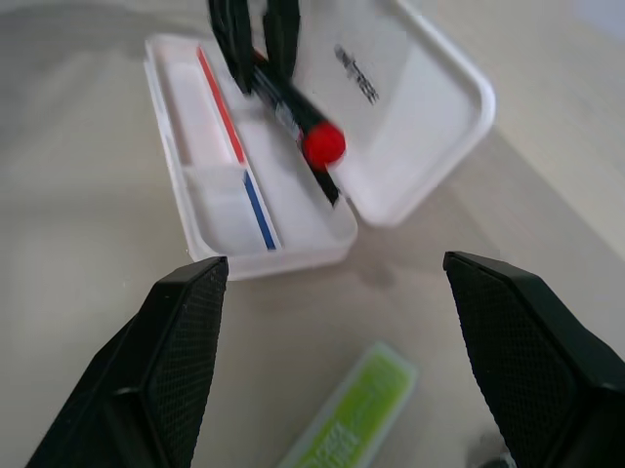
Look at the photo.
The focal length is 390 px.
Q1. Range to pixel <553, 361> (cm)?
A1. 6.1

